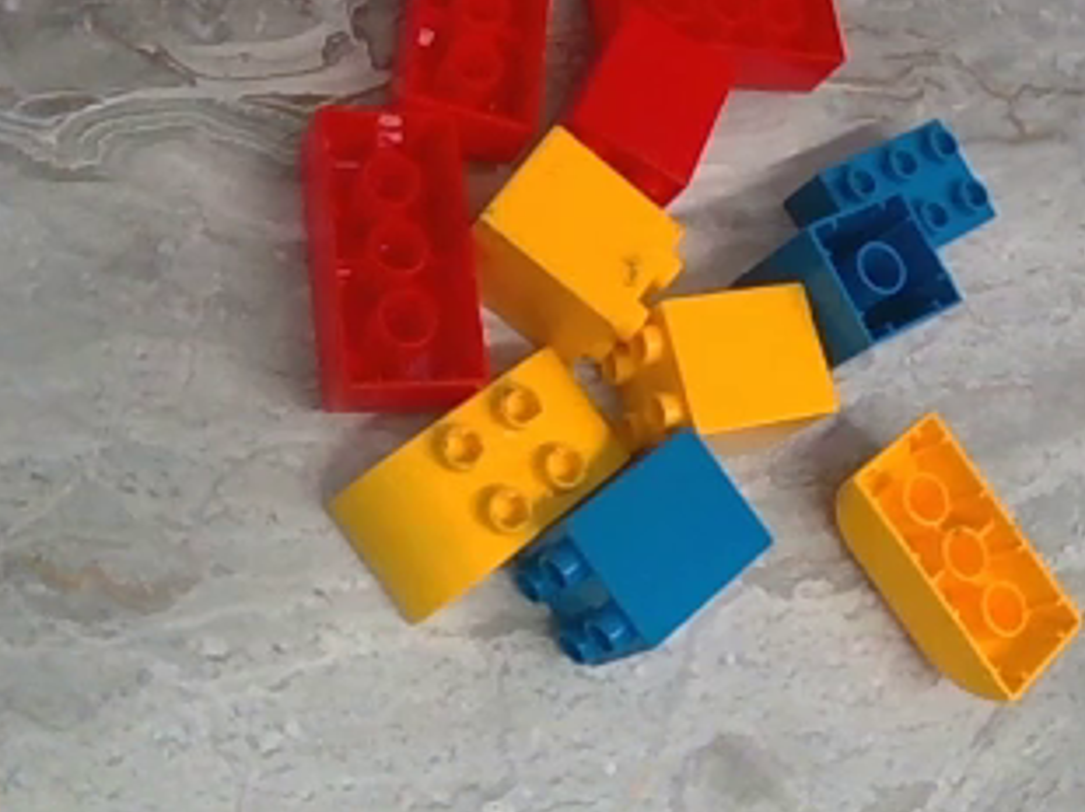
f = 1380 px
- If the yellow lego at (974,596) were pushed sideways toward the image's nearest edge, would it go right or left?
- right
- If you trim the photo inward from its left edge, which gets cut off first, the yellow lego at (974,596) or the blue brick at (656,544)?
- the blue brick
